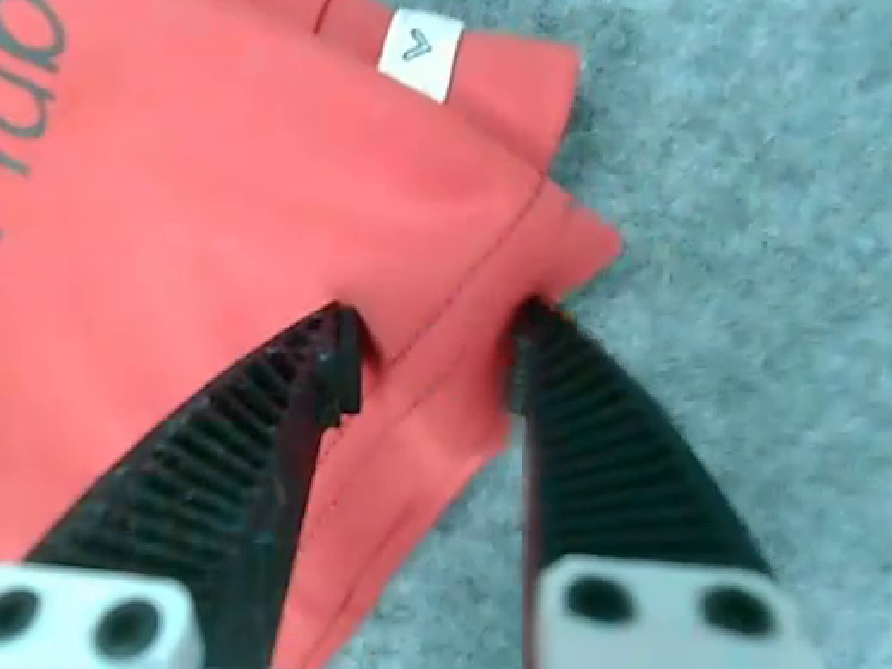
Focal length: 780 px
**Question:** To grasp the small white tag at pixel <420, 54>, what opening width is needed? No need to be exact.
**Answer:** 1 cm

**Question:** What's the distance to the small white tag at pixel <420, 54> from the camera position? No need to be exact.
**Answer:** 12 cm

